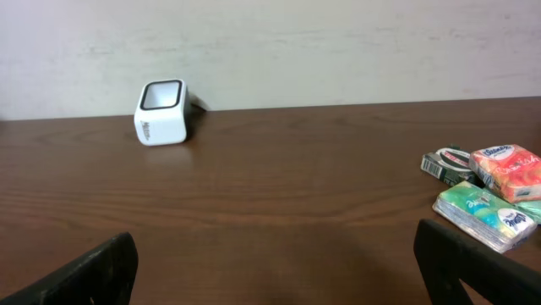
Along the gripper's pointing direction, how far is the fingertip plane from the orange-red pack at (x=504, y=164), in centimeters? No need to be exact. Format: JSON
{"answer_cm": 20}
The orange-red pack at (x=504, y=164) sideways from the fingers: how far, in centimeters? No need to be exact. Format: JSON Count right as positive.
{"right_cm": 27}
